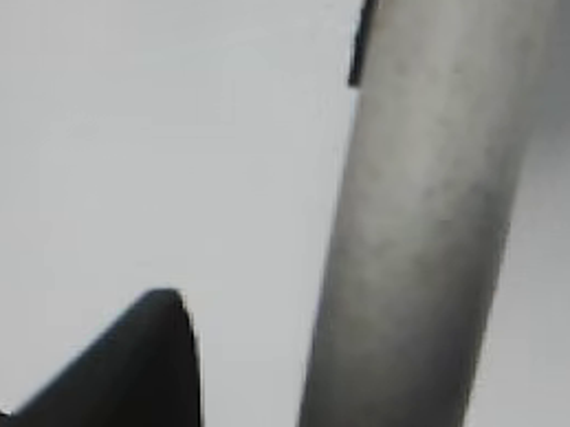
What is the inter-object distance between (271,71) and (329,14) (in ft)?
0.066

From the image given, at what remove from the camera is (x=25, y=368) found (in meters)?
0.312

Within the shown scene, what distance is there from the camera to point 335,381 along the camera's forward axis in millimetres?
116

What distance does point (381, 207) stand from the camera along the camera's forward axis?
0.351ft

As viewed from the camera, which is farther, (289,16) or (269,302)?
(269,302)

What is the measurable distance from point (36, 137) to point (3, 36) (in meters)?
0.026

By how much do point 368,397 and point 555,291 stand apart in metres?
0.179

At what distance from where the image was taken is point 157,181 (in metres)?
0.277

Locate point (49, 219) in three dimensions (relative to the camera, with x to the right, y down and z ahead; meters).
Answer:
(-0.059, 0.001, 0.286)

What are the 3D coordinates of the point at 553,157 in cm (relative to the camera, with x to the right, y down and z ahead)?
(6.6, -1.4, 26.1)

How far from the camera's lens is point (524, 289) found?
0.282 metres

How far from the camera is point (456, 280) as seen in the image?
10.9 cm

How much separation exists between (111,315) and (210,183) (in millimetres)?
50

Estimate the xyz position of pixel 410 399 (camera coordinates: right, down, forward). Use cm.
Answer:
(1.3, 1.9, 11.3)

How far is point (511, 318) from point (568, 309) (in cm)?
1.5

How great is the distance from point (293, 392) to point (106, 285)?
0.194 ft

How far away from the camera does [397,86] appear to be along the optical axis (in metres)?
0.103

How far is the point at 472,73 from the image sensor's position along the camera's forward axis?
10.1 cm

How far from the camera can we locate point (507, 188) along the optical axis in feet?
0.356

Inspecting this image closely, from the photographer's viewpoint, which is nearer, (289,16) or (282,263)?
(289,16)

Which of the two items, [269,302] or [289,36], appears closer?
[289,36]
